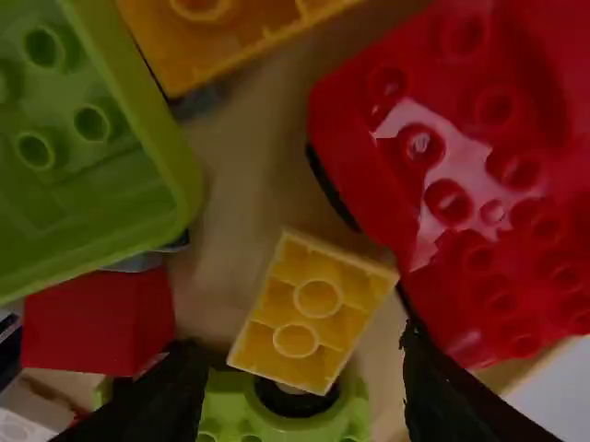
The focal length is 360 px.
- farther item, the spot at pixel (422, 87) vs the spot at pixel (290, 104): the spot at pixel (290, 104)
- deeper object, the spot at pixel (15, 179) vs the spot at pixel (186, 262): the spot at pixel (186, 262)
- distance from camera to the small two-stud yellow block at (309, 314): 3.5 inches
